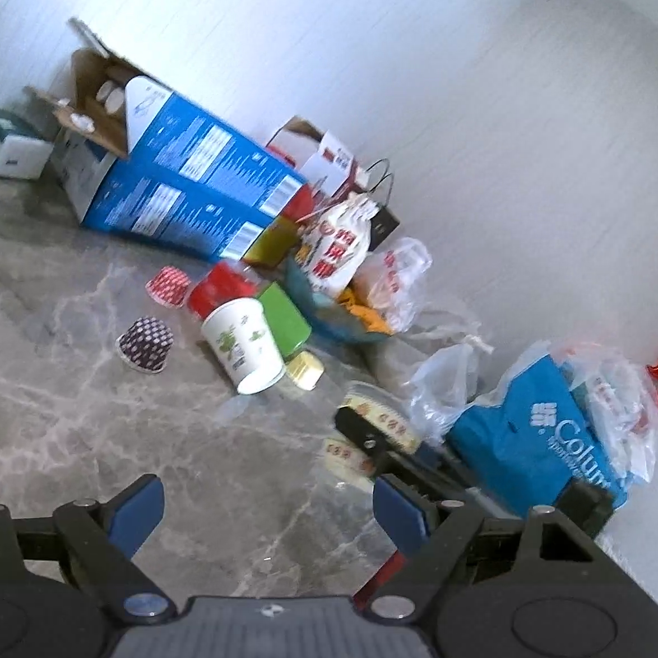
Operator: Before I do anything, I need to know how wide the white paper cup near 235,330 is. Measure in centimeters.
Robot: About 5.7 centimeters.
